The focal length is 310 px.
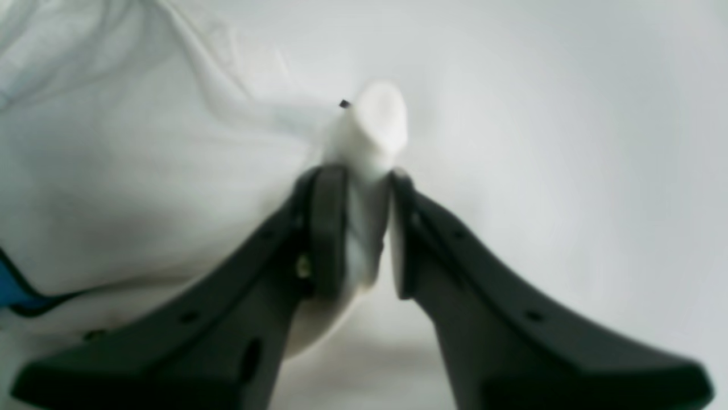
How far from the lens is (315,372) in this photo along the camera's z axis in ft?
0.457

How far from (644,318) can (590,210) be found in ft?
0.184

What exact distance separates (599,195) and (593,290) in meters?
0.047

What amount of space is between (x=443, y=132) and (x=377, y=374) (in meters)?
0.119

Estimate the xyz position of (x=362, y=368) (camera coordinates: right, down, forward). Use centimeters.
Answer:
(-0.1, 7.3, 14.0)

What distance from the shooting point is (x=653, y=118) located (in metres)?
0.163

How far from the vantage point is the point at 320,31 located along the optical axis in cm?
16.5

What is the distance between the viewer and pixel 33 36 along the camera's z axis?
0.159 meters

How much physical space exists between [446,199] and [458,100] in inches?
2.08

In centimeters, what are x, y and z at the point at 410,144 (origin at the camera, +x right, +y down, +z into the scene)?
(2.3, -3.1, 15.7)

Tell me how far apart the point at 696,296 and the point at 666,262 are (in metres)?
0.022

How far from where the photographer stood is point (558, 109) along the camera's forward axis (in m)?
0.163

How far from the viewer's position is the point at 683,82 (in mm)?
168

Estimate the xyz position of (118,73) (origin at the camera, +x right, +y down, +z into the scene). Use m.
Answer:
(-0.131, -0.070, 0.164)

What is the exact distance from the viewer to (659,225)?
15.4 cm

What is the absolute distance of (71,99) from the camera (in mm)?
161

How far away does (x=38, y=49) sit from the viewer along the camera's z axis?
16.1 cm

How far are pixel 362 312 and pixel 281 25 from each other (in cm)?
15.2
